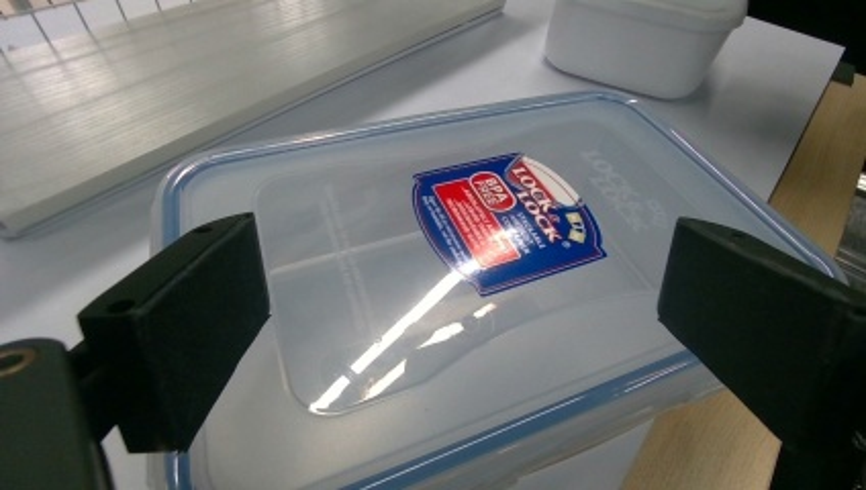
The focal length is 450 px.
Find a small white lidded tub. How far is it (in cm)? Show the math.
Location: (642, 41)
Endpoints: (546, 50), (719, 50)
Size in pixels = 719 - 546 = 173 px
True size ≈ 11.6 cm
Depth = focal length * true size / size in pixels = 450 * 11.6 / 173 = 30.2 cm
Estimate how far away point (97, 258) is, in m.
0.20
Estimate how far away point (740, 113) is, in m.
0.33
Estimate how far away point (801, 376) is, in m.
0.07
